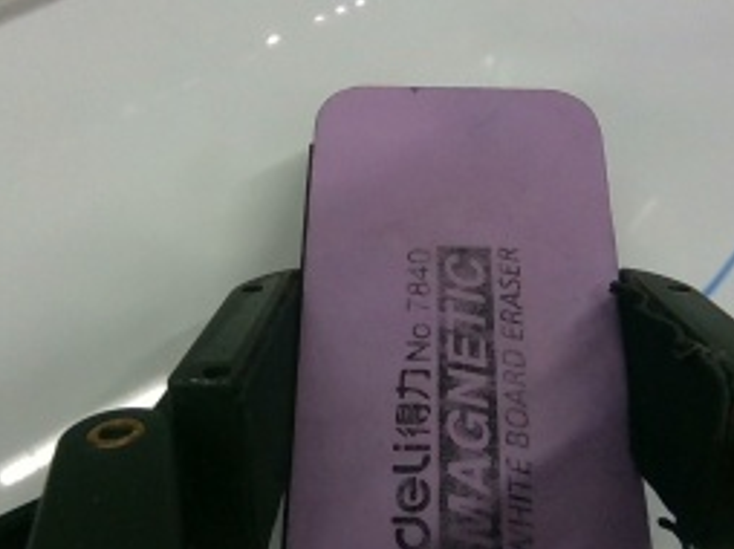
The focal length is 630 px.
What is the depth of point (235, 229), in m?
0.135
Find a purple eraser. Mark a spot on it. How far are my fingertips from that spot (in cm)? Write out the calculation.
Where the fingertips would meet: at (452, 339), depth ≈ 11.4 cm
Purple eraser: at (469, 535), depth ≈ 7.8 cm
Forward = object depth - fingertip depth = 7.8 - 11.4 = -3.6 cm
Right of the fingertips ≈ -0.1 cm
Down from the fingertips ≈ 2.2 cm
Straight-line distance = √(forward² + right² + down²) = √((-3.6)² + (-0.1)² + 2.2²) = 4.2 cm
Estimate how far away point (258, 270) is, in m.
0.131
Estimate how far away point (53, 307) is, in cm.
12.8
